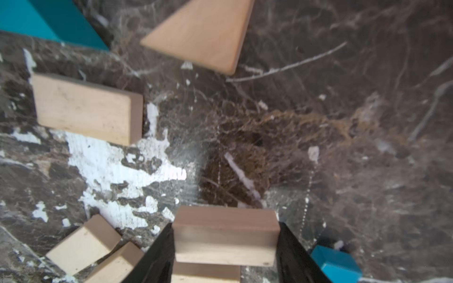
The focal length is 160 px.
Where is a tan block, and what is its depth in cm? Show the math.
Location: (90, 243)
Edges: (73, 232), (95, 261)
Size in the image = √((95 - 73)² + (261 - 232)²) = 36 px
Physical size ≈ 3.0 cm
Distance from the camera = focal length × physical size / size in the image = 160 × 3.0 / 36 = 13.3 cm
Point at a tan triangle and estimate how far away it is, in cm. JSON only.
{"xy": [200, 35], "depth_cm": 6.5}
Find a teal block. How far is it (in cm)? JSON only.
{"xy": [52, 20], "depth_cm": 7.2}
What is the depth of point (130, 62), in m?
0.099
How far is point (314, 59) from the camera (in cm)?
8.9
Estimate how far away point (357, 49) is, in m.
0.086
